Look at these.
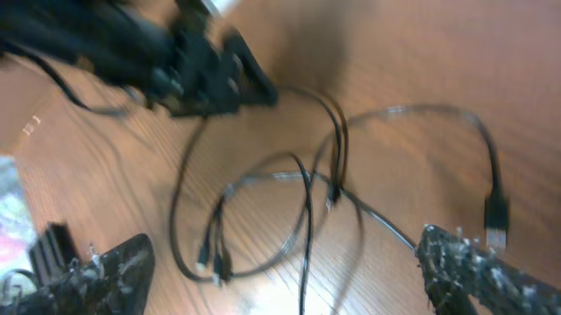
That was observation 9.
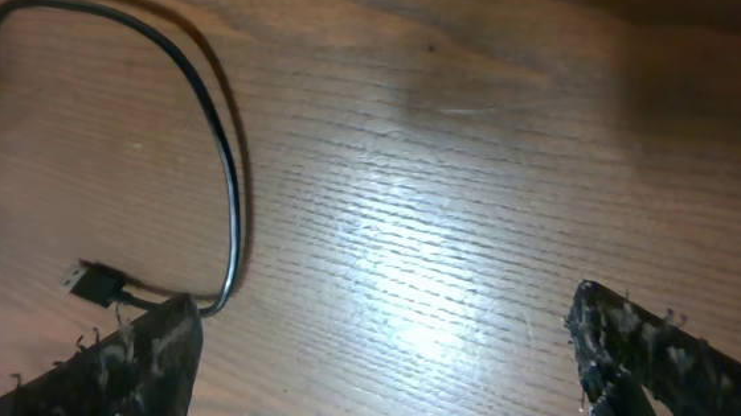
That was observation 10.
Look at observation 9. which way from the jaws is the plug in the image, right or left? Right
